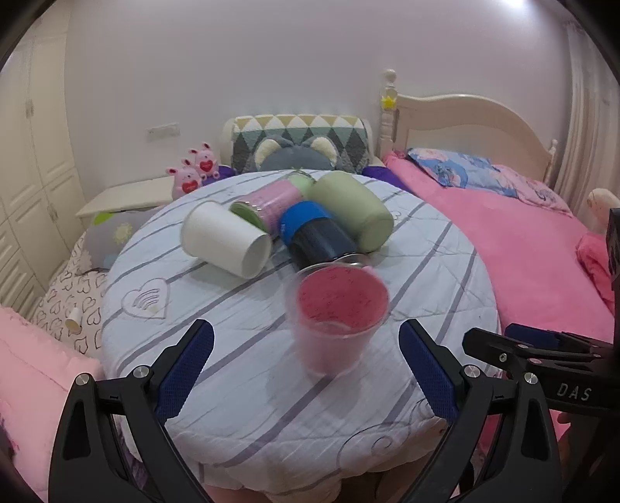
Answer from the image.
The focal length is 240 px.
Query: distance camera the white paper cup at (225, 240)
(Unit: millimeters)
Result: Approx. 230 mm.
Query: How far off is the striped quilt at (248, 372) from whoever took this picture? (Unit: millimeters)
Result: Approx. 169 mm.
Query: Kindly provide the distance between the striped quilt at (248, 372) and the pale green cup at (350, 209). (Unit: millimeters)
Result: Approx. 206 mm.
